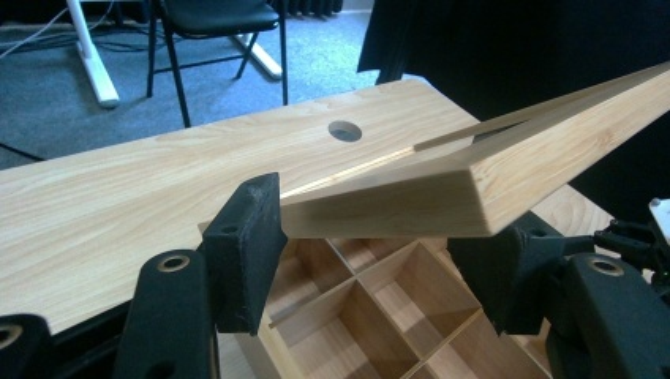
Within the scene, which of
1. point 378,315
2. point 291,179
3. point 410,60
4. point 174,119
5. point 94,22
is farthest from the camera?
point 94,22

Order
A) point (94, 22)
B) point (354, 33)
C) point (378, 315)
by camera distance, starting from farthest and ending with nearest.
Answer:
point (354, 33) > point (94, 22) > point (378, 315)

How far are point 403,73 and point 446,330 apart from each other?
1441 millimetres

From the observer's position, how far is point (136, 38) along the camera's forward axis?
1693 millimetres

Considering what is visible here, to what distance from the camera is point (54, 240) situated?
29.8 cm

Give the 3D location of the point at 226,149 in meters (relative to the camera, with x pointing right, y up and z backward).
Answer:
(-0.133, 0.050, -0.420)

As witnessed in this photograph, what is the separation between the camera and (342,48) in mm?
2087

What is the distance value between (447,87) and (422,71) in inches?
6.89

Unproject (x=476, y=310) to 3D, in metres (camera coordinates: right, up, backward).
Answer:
(0.107, -0.091, -0.258)

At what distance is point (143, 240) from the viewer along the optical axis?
1.033 ft

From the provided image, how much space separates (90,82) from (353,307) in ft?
5.292

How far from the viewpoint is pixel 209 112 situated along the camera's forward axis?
4.631ft

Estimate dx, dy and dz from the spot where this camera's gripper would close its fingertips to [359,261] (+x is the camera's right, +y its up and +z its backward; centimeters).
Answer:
(1.5, -6.4, -22.8)

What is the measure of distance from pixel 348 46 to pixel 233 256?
2239 millimetres

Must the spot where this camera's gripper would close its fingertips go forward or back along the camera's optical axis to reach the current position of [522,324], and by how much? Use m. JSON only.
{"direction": "back", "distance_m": 0.038}

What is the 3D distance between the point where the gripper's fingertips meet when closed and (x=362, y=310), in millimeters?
167

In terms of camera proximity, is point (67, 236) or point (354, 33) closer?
point (67, 236)

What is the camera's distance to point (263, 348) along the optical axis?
0.681 feet

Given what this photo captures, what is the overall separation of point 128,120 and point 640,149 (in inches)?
65.33

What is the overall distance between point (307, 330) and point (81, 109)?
1.445 metres

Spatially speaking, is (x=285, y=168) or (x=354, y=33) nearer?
(x=285, y=168)

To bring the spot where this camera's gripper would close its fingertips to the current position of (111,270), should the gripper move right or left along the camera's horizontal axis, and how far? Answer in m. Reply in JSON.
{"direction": "left", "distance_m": 0.200}

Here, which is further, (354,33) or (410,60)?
(354,33)

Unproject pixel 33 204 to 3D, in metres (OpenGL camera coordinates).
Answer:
(-0.282, -0.014, -0.318)

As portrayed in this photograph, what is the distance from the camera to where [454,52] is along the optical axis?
54.41 inches

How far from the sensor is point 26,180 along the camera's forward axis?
0.334 meters

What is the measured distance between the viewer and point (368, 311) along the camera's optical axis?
0.250 meters
